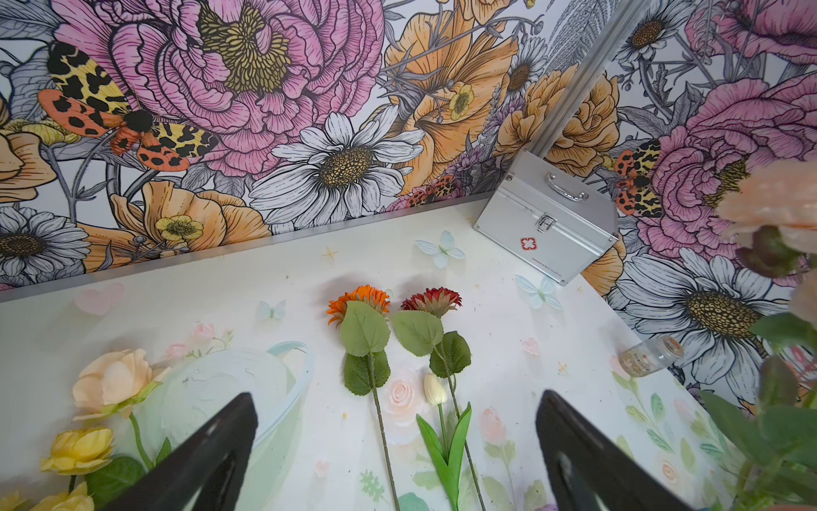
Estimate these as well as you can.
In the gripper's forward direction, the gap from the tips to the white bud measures 22.5 centimeters.
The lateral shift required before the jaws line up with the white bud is 5.3 centimeters right.
